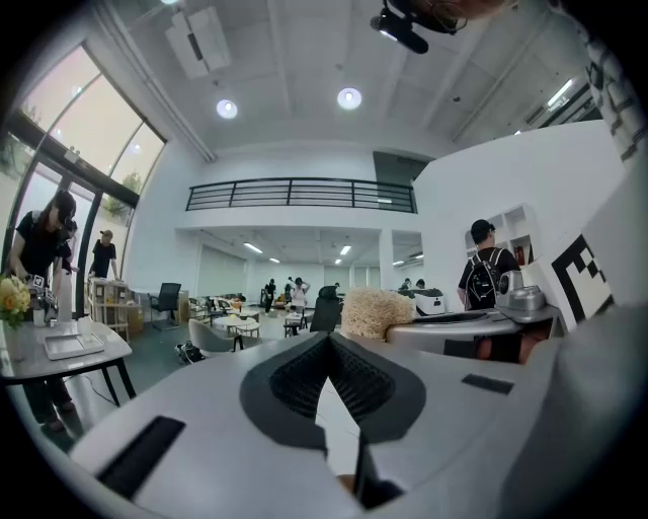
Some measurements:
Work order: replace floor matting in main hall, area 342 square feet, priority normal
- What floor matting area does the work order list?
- 342 square feet
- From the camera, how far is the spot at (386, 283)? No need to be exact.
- 3.1 metres
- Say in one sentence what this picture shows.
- A wide fisheye view from a gripper shows a bright, high-ceilinged room with several people working around tables.
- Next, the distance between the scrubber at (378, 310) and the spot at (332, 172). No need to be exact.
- 4.2 metres
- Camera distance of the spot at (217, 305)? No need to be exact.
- 4.5 metres
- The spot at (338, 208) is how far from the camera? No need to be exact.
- 3.3 metres
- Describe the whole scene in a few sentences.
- A gripper with dark jaws fills the bottom of the view, with a tan fuzzy object just beyond it. Behind is a large white room with tables, chairs and people, some near tall windows on the left and one wearing a backpack on the right. An upper level with a black railing runs across the back under a white ceiling.
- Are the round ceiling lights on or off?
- The round ceiling lights are on.
